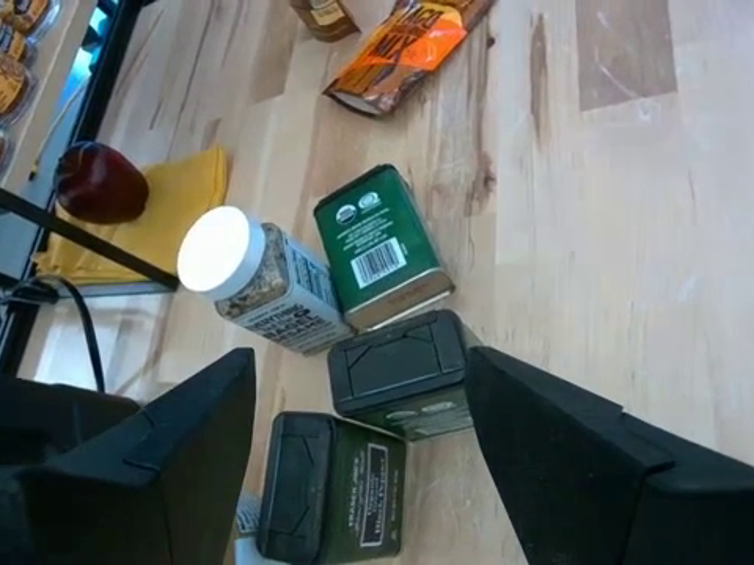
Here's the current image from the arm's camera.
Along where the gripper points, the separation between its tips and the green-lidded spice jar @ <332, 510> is 2.4 in.
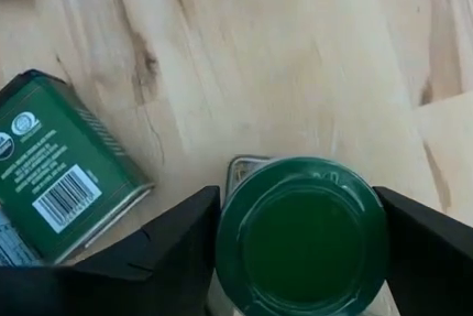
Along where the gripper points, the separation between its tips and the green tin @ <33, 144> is 2.4 in.
